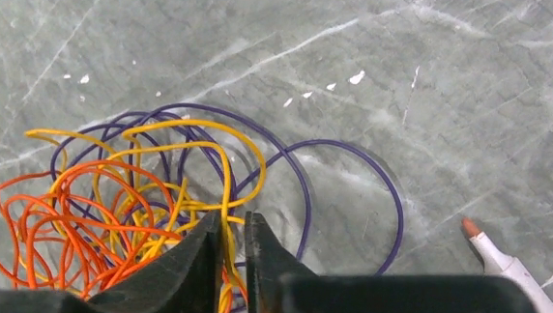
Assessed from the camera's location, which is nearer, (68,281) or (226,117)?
(226,117)

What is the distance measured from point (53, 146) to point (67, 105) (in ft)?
0.079

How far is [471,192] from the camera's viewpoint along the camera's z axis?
0.159m

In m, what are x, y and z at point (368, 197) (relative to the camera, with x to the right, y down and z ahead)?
(0.037, 0.017, 0.171)

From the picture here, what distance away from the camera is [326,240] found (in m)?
0.175

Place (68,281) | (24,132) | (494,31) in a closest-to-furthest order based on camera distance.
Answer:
(494,31) < (68,281) < (24,132)

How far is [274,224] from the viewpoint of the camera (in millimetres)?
183

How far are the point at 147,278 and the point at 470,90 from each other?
0.135 meters

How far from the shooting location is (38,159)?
0.755 feet

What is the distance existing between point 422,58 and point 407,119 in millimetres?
24

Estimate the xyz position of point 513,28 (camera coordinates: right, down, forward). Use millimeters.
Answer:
(86, -46, 158)

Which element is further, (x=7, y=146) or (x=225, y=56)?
(x=7, y=146)

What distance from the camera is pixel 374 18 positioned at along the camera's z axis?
17.4 cm

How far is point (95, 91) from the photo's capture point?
21.9 cm

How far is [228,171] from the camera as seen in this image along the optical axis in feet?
0.600

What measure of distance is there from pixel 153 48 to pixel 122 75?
0.022 metres

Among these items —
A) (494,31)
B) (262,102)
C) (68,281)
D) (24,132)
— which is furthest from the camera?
(24,132)

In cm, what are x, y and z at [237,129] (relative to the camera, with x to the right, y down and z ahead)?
(-1.8, -1.2, 19.1)

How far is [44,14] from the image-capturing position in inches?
9.19

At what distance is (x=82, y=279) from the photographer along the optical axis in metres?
0.212

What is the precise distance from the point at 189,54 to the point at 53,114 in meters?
0.091

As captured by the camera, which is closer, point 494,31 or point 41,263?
point 494,31

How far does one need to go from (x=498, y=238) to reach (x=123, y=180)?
0.525 feet
